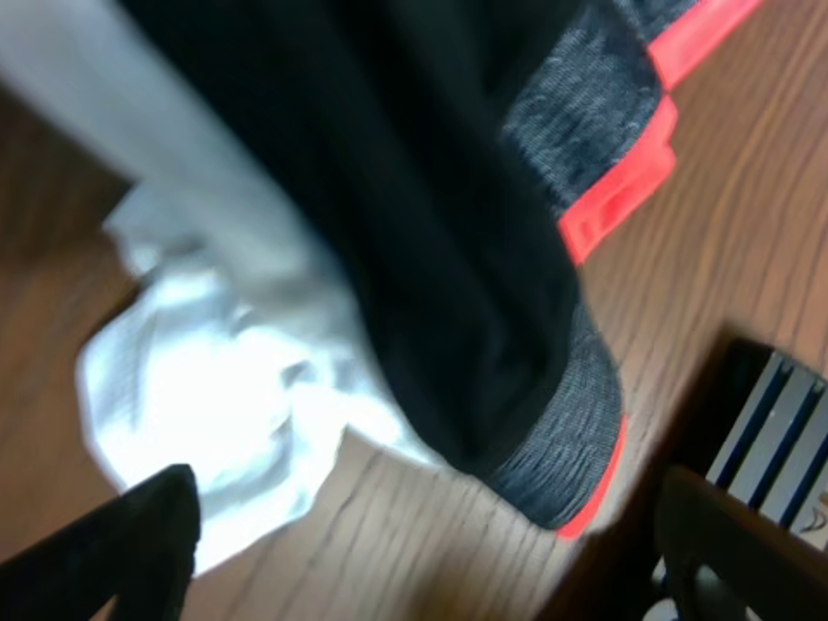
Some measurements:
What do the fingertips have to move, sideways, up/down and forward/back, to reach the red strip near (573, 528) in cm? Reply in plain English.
Approximately 4.4 centimetres to the right, 6.0 centimetres down and 5.5 centimetres forward.
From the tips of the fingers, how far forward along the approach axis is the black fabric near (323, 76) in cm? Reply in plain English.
Around 6.2 centimetres to go.
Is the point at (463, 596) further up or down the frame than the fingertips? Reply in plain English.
The point at (463, 596) is further down in the frame.
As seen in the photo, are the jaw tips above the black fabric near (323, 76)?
No.
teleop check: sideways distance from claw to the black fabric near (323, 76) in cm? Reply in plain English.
Roughly 2.3 centimetres to the left.
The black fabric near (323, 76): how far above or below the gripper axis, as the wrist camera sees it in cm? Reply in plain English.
I'd say 6.6 centimetres up.
